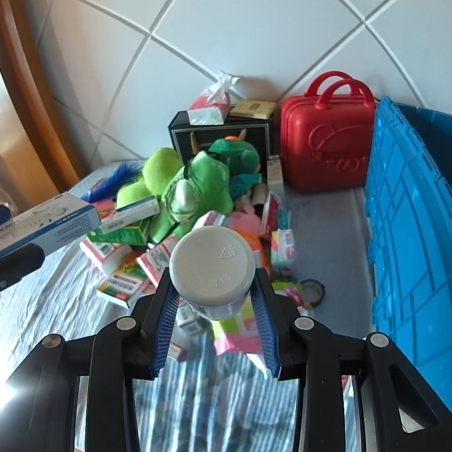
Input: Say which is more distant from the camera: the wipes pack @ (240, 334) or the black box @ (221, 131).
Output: The black box sits farther back.
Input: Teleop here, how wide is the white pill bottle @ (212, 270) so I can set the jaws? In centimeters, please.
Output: About 3.4 cm across.
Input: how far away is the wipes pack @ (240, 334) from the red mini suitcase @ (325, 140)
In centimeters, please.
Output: Roughly 43.8 cm.
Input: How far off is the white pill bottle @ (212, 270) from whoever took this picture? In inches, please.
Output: About 3.8 in.
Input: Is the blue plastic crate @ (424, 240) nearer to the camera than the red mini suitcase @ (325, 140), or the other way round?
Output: That's the blue plastic crate.
